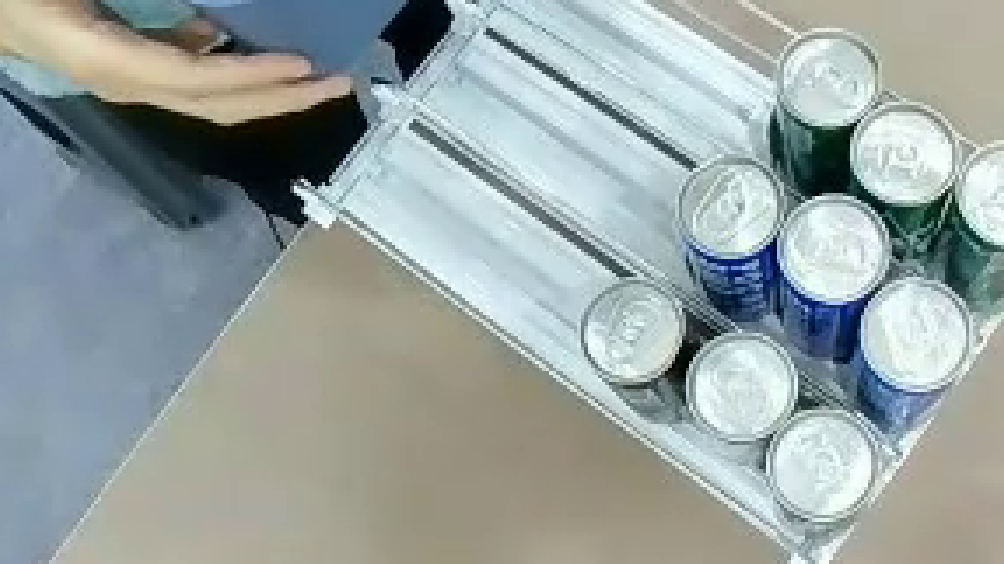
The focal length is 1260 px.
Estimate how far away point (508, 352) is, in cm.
73.5
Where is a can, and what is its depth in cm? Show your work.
Location: (830, 239)
Endpoints: (776, 255), (874, 293)
Apparent size = √((874 − 776)² + (293 − 255)²) = 105 px
Actual size ≈ 4.8 cm
Depth = focal length × actual size ÷ apparent size = 1260 × 4.8 ÷ 105 = 57.6 cm
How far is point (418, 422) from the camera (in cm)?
73.9
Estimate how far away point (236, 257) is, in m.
1.81
